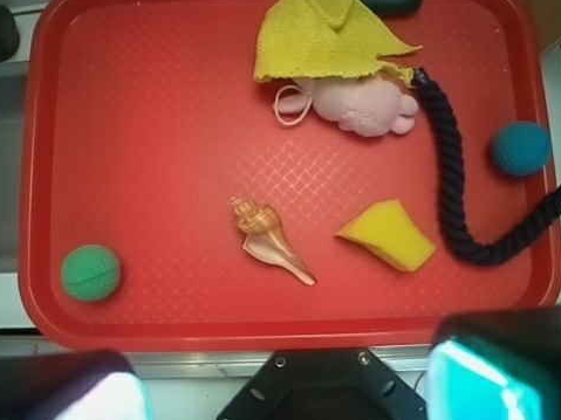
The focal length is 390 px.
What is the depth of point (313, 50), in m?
0.276
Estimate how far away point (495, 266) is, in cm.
29.7
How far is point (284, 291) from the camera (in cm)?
29.2
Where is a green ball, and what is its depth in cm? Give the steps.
Pixel: (93, 274)
Opposite edges: (61, 273), (120, 273)
Apparent span = 120 - 61 = 59 px
Actual span ~ 3.8 cm
Depth = focal length * actual span / apparent span = 390 * 3.8 / 59 = 25.1 cm
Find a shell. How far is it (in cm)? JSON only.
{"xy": [271, 239], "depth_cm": 27.3}
